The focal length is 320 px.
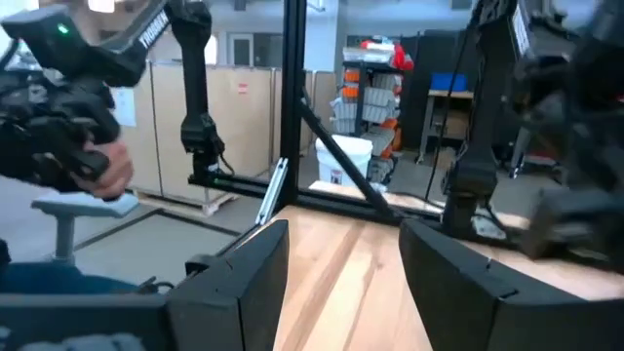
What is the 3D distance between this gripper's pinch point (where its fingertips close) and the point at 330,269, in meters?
0.405

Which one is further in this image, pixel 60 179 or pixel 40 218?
pixel 40 218

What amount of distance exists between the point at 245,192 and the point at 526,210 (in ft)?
9.885

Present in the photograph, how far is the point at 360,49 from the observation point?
8.484 feet

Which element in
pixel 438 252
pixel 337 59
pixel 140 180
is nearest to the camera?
pixel 438 252

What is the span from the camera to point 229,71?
94.71 inches

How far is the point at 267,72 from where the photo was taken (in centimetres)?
291.8

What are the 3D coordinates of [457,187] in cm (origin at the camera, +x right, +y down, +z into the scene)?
(26.2, 1.7, 57.0)

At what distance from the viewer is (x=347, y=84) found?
105.08 inches

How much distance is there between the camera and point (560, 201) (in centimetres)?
18.6

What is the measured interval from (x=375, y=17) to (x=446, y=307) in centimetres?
486.2

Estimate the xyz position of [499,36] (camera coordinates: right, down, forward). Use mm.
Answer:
(291, -221, 489)

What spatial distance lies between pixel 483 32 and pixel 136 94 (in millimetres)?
2440

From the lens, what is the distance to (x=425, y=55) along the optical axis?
4102 millimetres

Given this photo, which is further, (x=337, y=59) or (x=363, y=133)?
(x=337, y=59)

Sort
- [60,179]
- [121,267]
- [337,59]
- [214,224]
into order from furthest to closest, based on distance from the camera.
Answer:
[337,59], [214,224], [121,267], [60,179]

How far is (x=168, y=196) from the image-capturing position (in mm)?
2519

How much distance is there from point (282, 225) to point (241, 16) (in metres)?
4.244

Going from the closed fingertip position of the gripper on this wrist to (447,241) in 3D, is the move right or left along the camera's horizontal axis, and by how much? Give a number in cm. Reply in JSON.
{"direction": "right", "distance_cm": 2.6}

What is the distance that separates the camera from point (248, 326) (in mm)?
63

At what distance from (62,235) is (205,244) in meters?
1.215

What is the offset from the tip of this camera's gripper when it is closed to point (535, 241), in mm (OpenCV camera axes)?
(135, 23, 96)

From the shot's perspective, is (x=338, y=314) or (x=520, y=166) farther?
(x=520, y=166)

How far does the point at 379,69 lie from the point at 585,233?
2.770 m

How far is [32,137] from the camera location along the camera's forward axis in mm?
338

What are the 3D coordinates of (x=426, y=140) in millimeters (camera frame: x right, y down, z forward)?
(1550, -511, 4313)

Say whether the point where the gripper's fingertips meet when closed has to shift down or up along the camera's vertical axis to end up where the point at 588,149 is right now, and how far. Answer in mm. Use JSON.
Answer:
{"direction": "up", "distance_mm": 40}
